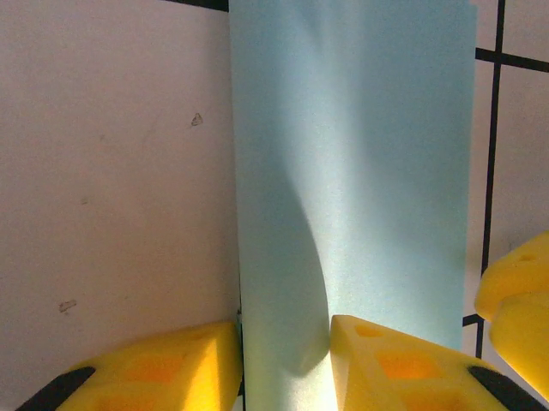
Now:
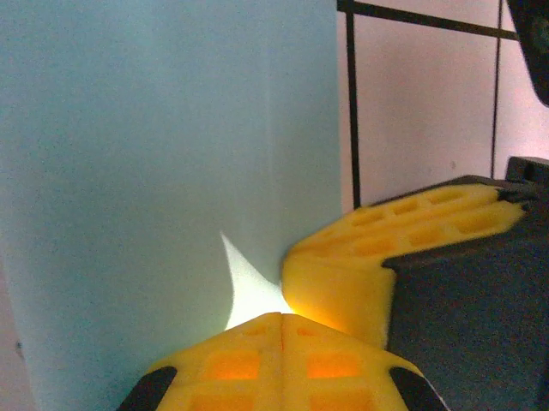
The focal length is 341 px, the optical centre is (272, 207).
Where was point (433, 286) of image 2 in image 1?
out of view
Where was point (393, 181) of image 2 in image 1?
[518, 214]
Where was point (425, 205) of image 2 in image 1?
out of view
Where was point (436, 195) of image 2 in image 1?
out of view
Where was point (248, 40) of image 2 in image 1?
[420, 83]
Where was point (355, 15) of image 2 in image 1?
[502, 65]
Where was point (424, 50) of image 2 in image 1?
out of view
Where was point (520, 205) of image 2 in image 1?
out of view
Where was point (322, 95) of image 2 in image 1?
[469, 132]
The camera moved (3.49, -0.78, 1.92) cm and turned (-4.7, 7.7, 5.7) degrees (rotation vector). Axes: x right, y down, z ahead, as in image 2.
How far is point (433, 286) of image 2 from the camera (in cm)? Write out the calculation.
Match in image 1: out of view, so can't triangulate
Depth ≈ 7.0 cm
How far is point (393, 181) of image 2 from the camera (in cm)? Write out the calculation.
Match in image 1: (518, 214)
Lens distortion: small
Without the rotation = (518, 214) rotated by (4.7, -7.7, -5.7) degrees = (453, 166)
Shift in x = 453 - 393 = 60 px
Pixels from centre = 453 - 272 = 181 px
Depth = (focal length · move right - pixels from centre · move ahead) / shift = (341 · 3.49 - 181 · 1.92) / 60 = (1190.09 - 347.52) / 60 = 842.57 / 60 = 14.0 cm
